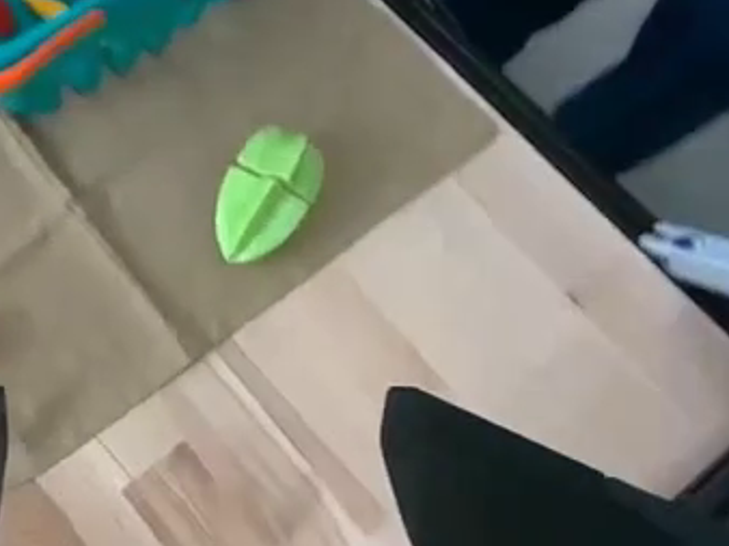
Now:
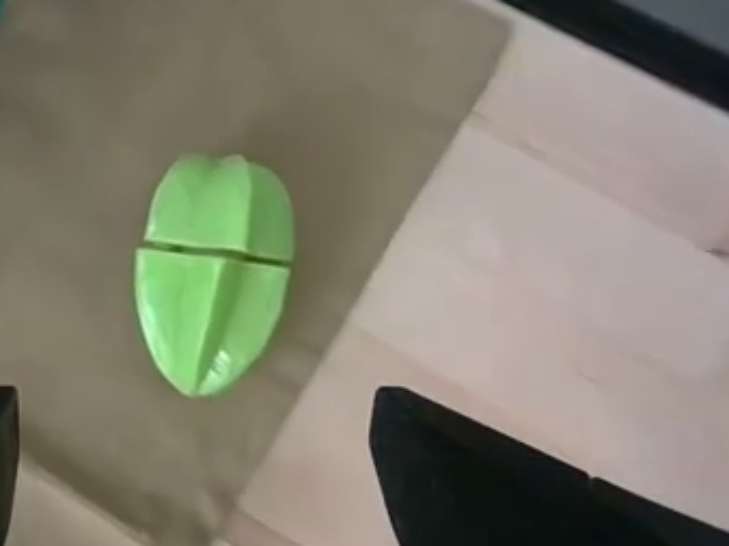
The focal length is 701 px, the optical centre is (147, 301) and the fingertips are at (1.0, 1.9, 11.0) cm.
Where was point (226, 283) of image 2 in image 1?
[270, 198]
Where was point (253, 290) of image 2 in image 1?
[284, 209]
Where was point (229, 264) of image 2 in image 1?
[276, 186]
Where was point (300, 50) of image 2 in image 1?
[366, 97]
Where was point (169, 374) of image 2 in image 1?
[221, 240]
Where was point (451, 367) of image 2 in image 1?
[389, 309]
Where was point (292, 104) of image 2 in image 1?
[349, 124]
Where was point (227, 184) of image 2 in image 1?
[290, 144]
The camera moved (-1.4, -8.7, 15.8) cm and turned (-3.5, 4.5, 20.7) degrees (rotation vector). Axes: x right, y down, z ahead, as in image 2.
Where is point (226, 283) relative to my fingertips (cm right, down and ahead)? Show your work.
Same point in image 1: (270, 198)
Lens distortion: small
Without the rotation = (270, 198) rotated by (3.5, -4.5, -20.7) degrees = (164, 128)
Disparity in y = 128 - 283 = -155 px
Pixels from centre = 128 - 301 = -173 px
Depth = (focal length · move down - pixels from centre · move ahead) / disparity = (701 · (-8.7) - (-173) · 15.8) / (-155) = (-6098.7 - (-2733.4)) / (-155) = -3365.3 / (-155) = 21.7 cm
Right of the camera = (x - centre x) · depth / focal length = (226 - 147) · 21.7 / 701 = 2.4 cm
Down from the camera = (y - centre y) · depth / focal length = (283 - 301) · 21.7 / 701 = -0.6 cm
Offset = (right, down, depth) - fingertips = (2.4, -0.6, 21.7) - (1.0, 1.9, 11.0) = (1.4, -2.5, 10.7) cm
Between the fingers? no
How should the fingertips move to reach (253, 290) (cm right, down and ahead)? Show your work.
Same point in image 1: (284, 209)
Lens distortion: small
Without the rotation = (284, 209) rotated by (3.5, -4.5, -20.7) degrees = (181, 134)
Disparity in y = 134 - 290 = -156 px
Pixels from centre = 134 - 301 = -167 px
Depth = (focal length · move down - pixels from centre · move ahead) / disparity = (701 · (-8.7) - (-167) · 15.8) / (-156) = (-6098.7 - (-2638.6)) / (-156) = -3460.1 / (-156) = 22.2 cm
Right of the camera = (x - centre x) · depth / focal length = (253 - 147) · 22.2 / 701 = 3.4 cm
Down from the camera = (y - centre y) · depth / focal length = (290 - 301) · 22.2 / 701 = -0.3 cm
Offset = (right, down, depth) - fingertips = (3.4, -0.3, 22.2) - (1.0, 1.9, 11.0) = (2.4, -2.2, 11.2) cm
Between the fingers? no
